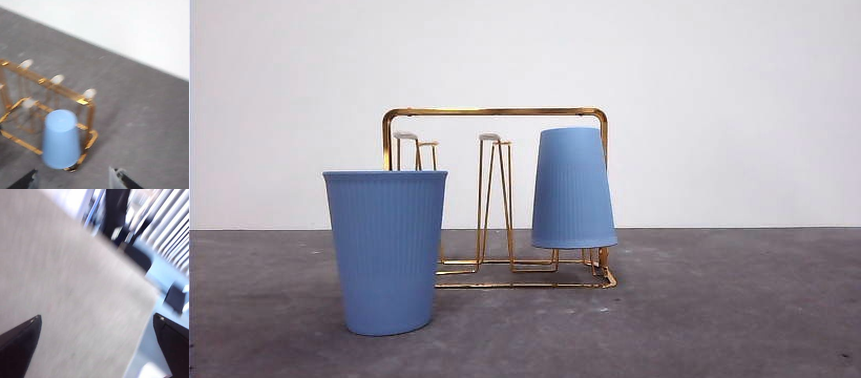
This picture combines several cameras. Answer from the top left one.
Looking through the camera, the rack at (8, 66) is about 51.2 cm away.
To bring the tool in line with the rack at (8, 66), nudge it left.
